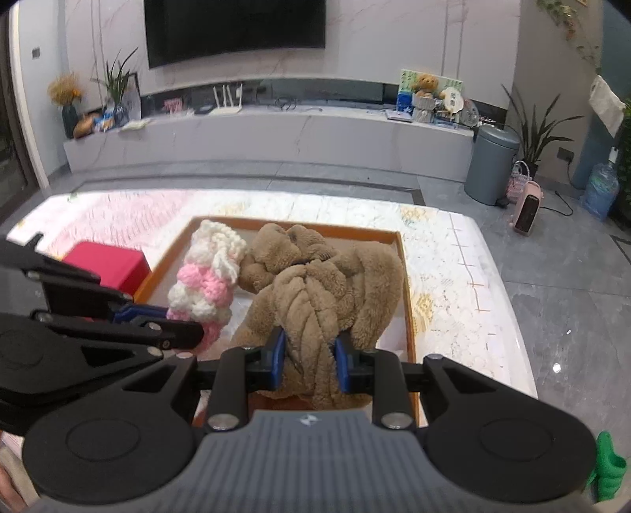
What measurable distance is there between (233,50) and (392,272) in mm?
1815

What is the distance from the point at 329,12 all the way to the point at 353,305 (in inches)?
70.70

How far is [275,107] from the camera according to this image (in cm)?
155.1

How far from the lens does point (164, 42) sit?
128.5 centimetres

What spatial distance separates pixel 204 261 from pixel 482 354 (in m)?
0.31

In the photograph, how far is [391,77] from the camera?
1425mm

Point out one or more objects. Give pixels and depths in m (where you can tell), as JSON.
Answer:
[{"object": "grey bin", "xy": [495, 164], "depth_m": 1.209}, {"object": "box", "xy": [406, 284]}, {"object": "TV bench", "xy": [276, 134], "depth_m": 1.535}, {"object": "pouch", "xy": [207, 284], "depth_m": 0.174}]

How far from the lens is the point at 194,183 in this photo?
4.949 ft

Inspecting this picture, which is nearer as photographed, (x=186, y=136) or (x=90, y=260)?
(x=90, y=260)

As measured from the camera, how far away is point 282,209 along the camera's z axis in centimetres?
50.9

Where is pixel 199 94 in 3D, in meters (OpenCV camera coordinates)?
(-0.750, -1.154, 1.630)

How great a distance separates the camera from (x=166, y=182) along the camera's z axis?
1545 mm

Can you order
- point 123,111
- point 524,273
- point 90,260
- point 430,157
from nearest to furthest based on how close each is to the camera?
point 90,260 < point 524,273 < point 430,157 < point 123,111

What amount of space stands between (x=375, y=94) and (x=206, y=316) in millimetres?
1802

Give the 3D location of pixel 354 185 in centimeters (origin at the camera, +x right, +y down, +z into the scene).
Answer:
(21.4, -41.3, 145.6)

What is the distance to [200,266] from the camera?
17.5 centimetres

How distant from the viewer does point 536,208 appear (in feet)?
3.39

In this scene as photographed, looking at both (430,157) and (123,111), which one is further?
(123,111)
